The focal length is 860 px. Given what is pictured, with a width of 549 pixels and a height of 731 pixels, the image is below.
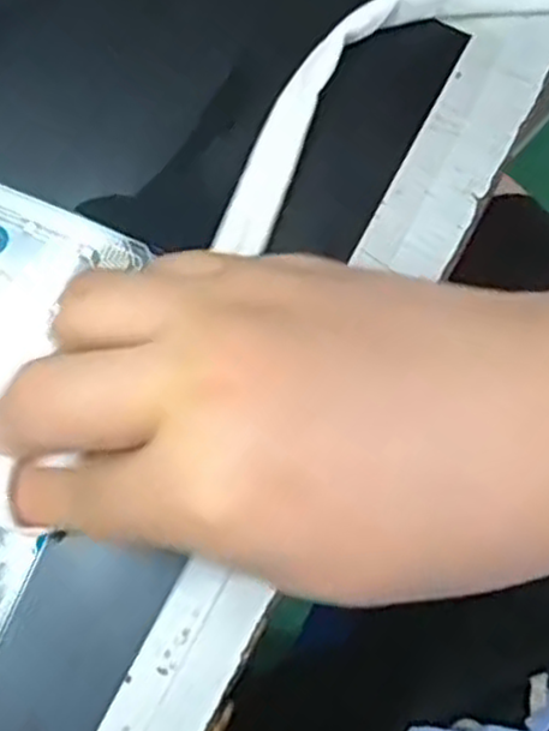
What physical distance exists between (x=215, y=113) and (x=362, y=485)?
131 millimetres

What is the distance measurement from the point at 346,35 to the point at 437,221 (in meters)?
0.06

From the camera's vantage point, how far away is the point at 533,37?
0.27m

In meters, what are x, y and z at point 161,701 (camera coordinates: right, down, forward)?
(-0.029, 0.079, 0.226)

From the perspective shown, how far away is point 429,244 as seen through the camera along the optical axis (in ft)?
0.83

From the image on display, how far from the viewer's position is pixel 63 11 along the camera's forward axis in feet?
0.93

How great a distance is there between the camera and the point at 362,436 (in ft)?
0.60

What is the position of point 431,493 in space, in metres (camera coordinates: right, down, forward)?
(0.031, 0.024, 0.187)

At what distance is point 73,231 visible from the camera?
246 millimetres

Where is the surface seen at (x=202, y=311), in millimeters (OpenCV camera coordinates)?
(-16, -12, 188)

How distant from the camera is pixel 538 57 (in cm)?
27.0

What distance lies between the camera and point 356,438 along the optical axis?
0.18 meters

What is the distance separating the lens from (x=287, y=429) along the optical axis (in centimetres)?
17.7

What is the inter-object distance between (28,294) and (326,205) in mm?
91

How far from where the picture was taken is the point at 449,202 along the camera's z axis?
0.26m
